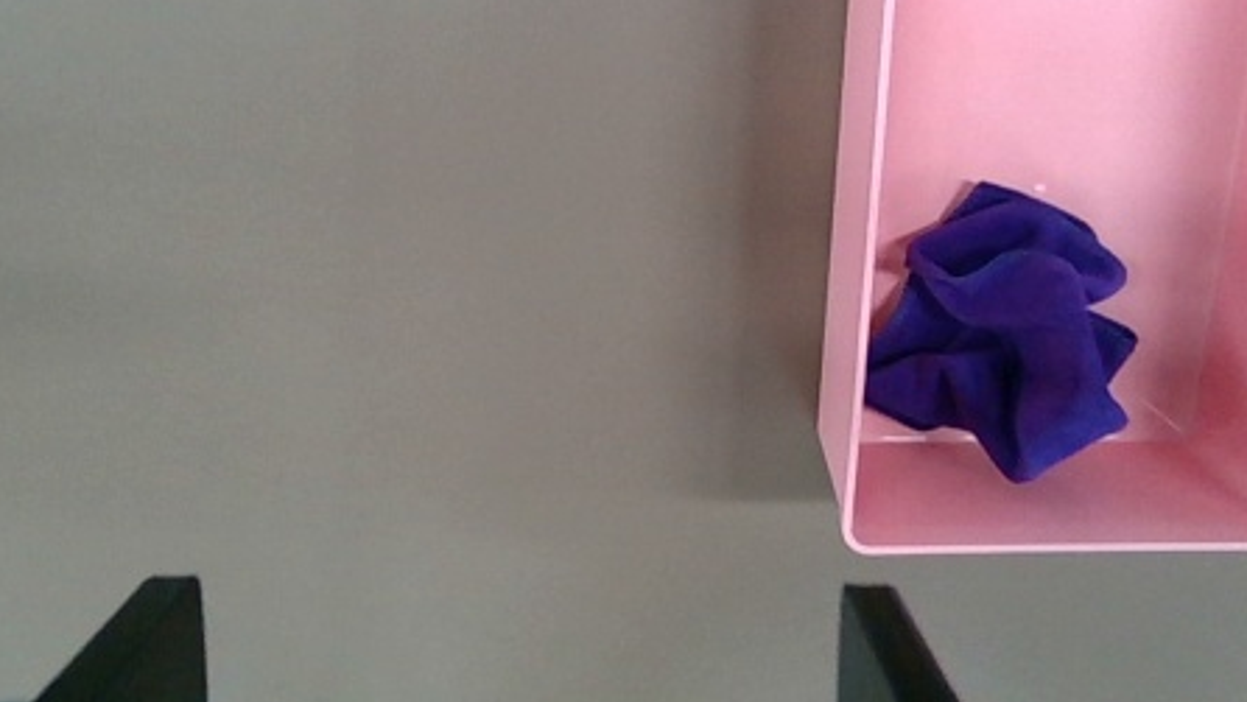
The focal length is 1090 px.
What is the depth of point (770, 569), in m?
0.646
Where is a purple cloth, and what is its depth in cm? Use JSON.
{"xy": [1007, 362], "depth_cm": 57.9}
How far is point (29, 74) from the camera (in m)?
0.555
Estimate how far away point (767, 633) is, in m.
0.657
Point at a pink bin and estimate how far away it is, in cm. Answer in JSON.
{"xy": [859, 239], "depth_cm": 51.0}
